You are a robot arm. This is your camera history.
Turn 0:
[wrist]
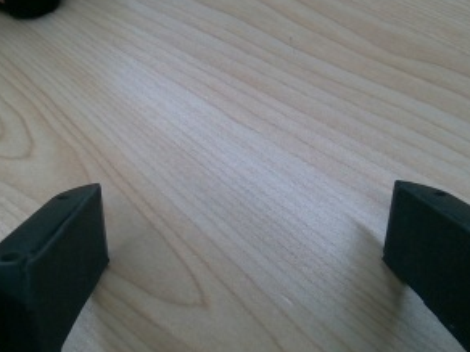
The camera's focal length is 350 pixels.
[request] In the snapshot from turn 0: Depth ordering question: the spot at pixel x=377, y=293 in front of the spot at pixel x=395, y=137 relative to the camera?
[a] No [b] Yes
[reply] b
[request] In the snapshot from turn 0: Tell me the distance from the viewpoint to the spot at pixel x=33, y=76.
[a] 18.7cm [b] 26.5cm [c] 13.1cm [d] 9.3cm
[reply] c
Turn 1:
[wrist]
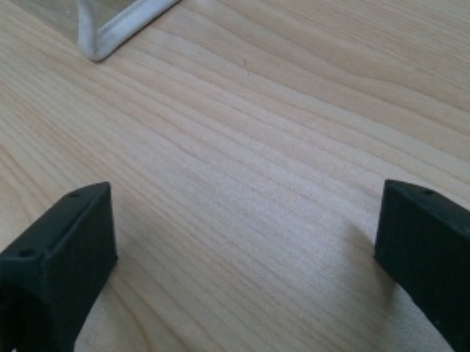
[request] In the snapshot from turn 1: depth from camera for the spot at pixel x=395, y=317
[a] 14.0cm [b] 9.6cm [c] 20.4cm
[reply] b
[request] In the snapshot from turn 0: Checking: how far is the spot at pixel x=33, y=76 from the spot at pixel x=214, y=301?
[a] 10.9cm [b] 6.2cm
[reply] a
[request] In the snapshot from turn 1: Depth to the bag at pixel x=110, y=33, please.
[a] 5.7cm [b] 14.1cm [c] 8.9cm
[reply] b
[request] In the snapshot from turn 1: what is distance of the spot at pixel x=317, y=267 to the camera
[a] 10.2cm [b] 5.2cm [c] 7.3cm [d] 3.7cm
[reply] a
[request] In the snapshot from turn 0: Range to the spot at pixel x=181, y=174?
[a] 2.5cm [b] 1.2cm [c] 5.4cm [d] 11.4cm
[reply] d
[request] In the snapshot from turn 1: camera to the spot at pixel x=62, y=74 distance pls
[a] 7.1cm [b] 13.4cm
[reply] b
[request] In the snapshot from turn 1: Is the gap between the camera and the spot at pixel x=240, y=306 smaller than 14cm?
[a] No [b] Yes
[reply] b
